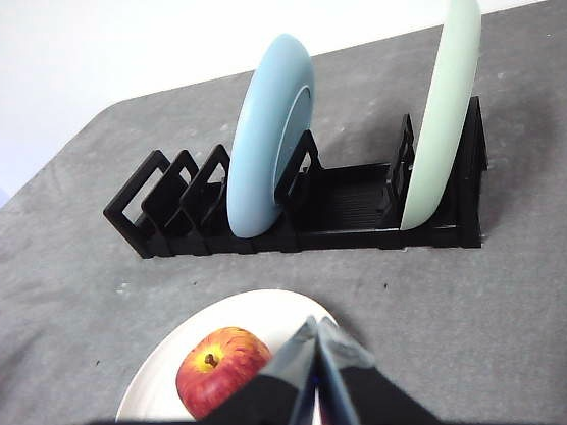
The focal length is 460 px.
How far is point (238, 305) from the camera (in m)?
0.419
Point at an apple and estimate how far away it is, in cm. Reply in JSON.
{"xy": [229, 357], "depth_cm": 31.8}
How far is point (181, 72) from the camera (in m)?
0.945
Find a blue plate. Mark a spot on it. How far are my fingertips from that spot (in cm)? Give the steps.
Where the fingertips would meet: pixel (317, 331), depth ≈ 13.4 cm
Blue plate: pixel (276, 107), depth ≈ 37.0 cm
Ahead = object depth - fingertip depth = 37.0 - 13.4 = 23.6 cm
Right of the fingertips ≈ -3.3 cm
Down from the fingertips ≈ -13.5 cm
Total distance = sqrt(ahead^2 + right^2 + down^2) = sqrt(23.6^2 + (-3.3)^2 + (-13.5)^2) = 27.4 cm
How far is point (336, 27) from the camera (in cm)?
78.9
